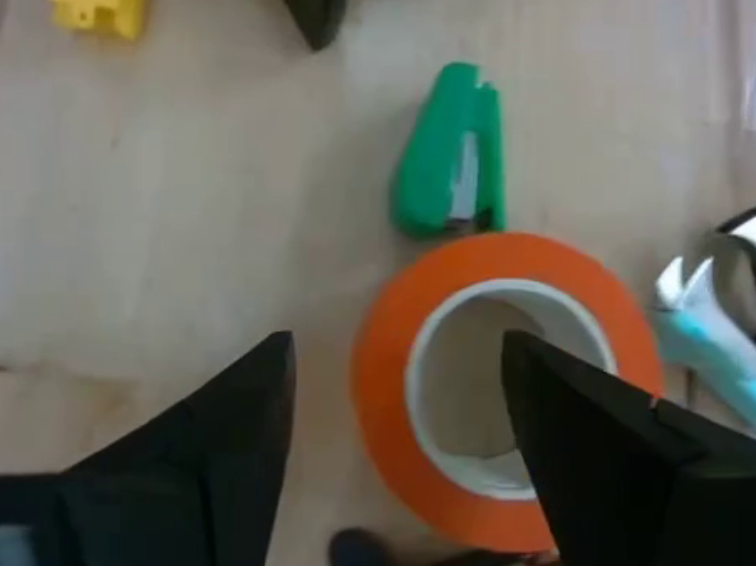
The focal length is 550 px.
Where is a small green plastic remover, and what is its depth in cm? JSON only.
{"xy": [450, 173], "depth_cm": 12.0}
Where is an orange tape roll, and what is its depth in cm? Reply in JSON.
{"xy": [471, 496], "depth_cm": 10.4}
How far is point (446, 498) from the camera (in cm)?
10.4
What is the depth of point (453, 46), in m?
0.14
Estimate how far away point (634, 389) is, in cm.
8.0
